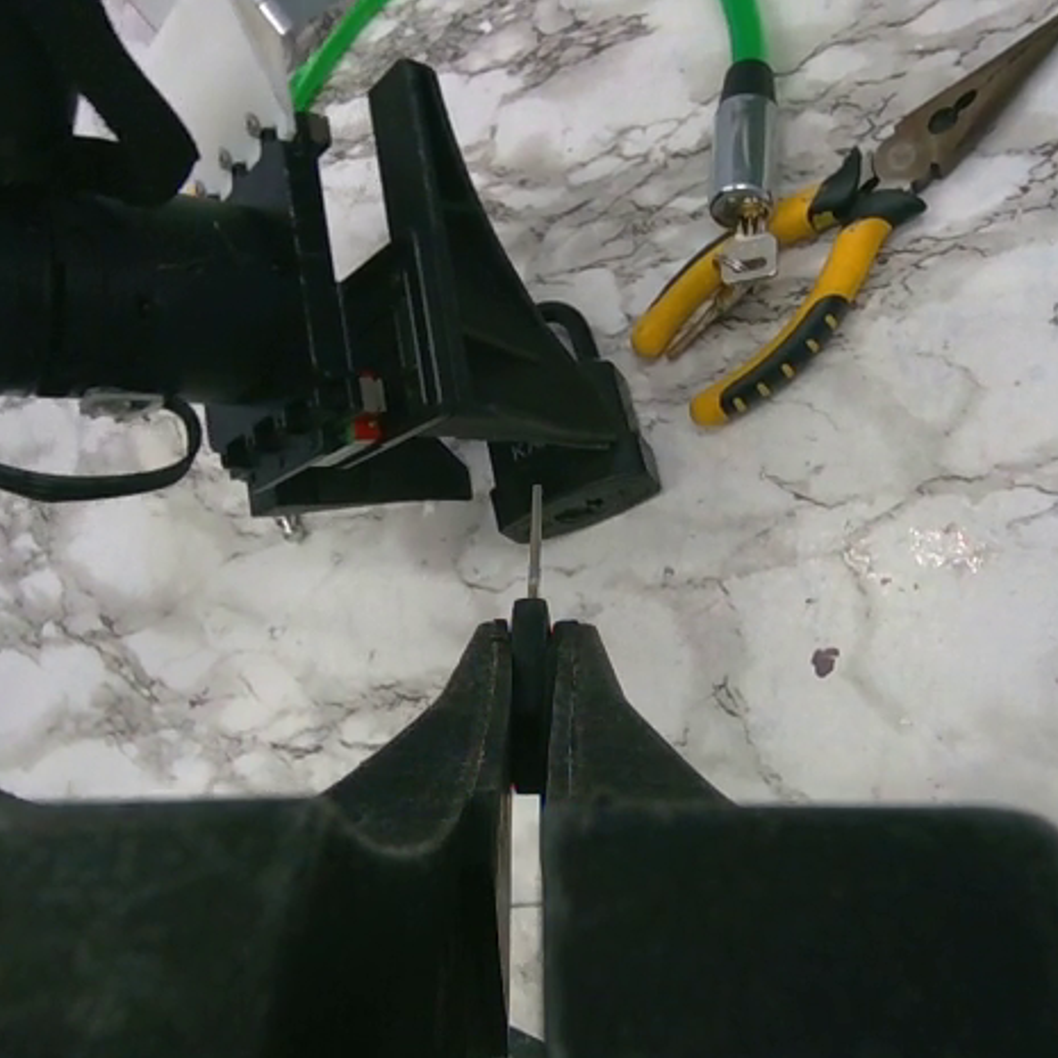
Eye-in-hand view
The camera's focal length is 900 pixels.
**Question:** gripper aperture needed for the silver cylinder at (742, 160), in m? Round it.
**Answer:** 0.02 metres

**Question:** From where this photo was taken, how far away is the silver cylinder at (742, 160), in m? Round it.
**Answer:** 0.28 metres

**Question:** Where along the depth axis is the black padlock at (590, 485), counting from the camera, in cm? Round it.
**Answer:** 30 centimetres

